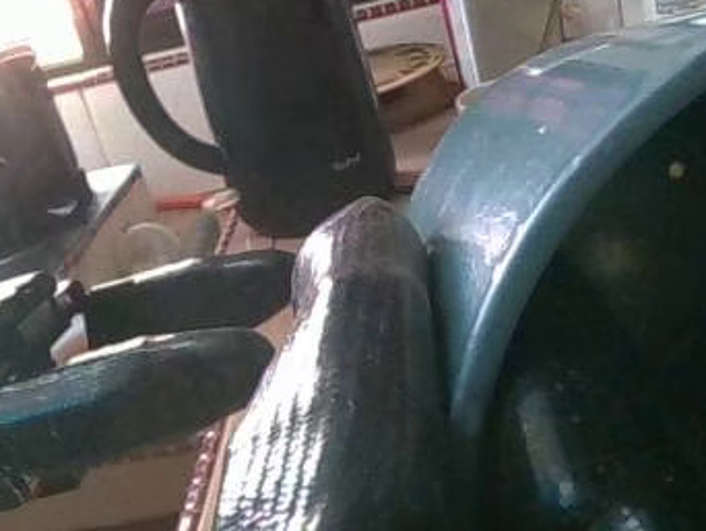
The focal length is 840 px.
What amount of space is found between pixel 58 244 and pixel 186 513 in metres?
0.331

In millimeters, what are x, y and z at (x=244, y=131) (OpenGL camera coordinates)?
(-85, 106, -644)

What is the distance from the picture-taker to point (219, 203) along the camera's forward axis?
0.776 meters

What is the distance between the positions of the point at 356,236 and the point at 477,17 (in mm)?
725

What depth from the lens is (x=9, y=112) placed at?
0.673 metres

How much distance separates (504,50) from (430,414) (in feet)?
2.486

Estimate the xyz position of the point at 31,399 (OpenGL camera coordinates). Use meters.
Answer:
(-0.083, -0.034, -0.219)

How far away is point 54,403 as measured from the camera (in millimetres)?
217

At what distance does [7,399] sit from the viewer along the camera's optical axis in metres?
0.222

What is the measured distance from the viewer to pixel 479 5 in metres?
0.749

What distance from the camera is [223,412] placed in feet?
0.715

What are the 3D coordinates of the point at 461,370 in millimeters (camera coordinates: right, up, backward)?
(8, -7, -60)

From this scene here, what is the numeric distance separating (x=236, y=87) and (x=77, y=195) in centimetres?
19.9

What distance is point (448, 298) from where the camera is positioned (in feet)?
0.222

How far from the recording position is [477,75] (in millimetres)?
778

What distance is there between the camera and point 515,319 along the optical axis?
0.193 ft

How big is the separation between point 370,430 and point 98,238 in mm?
654

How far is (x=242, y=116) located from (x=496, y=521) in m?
0.601
